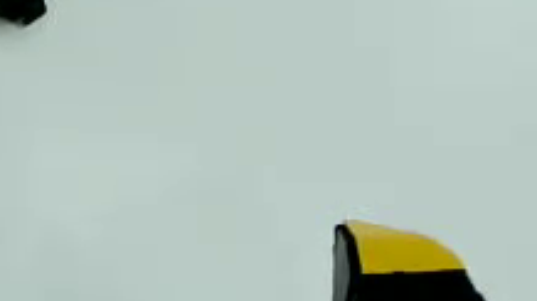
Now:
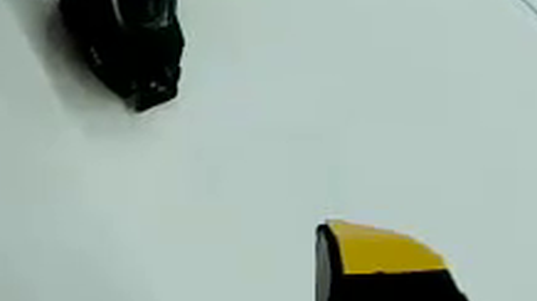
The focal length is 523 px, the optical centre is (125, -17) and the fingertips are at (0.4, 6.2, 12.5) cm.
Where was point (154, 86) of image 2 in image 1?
[30, 6]
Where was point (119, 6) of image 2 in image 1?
out of view
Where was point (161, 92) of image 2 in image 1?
[36, 9]
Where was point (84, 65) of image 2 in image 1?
out of view
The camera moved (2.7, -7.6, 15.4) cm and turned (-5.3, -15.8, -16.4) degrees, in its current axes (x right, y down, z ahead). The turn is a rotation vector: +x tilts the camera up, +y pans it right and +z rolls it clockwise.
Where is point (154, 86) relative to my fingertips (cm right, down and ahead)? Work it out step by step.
Same point in image 1: (30, 6)
Lens distortion: small
Without the rotation = (30, 6) rotated by (5.3, 15.8, 16.4) degrees = (178, -49)
Parallax in y = -49 - 86 = -135 px
Pixels from centre = -49 - (-17) = -32 px
Depth = (focal length * move down - pixels from centre * move ahead) / parallax = (523 * (-7.6) - (-32) * 15.4) / (-135) = (-3974.8 - (-492.8)) / (-135) = -3482 / (-135) = 25.8 cm
Right of the camera = (x - centre x) * depth / focal length = (154 - 125) * 25.8 / 523 = 1.4 cm
Down from the camera = (y - centre y) * depth / focal length = (86 - (-17)) * 25.8 / 523 = 5.1 cm
From the fingertips = (right, down, depth) - fingertips = (1.4, 5.1, 25.8) - (0.4, 6.2, 12.5) = (1.0, -1.1, 13.3) cm
Between the fingers? no
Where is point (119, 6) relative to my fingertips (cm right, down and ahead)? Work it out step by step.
Same point in image 1: out of view, so can't triangulate
Estimated depth ~ 24.0 cm
Right of the camera = (x - centre x) * depth / focal length = (119 - 125) * 24.0 / 523 = -0.3 cm
Down from the camera = (y - centre y) * depth / focal length = (6 - (-17)) * 24.0 / 523 = 1.1 cm
From the fingertips = (right, down, depth) - fingertips = (-0.3, 1.1, 24.0) - (0.4, 6.2, 12.5) = (-0.7, -5.1, 11.5) cm
Between the fingers? no
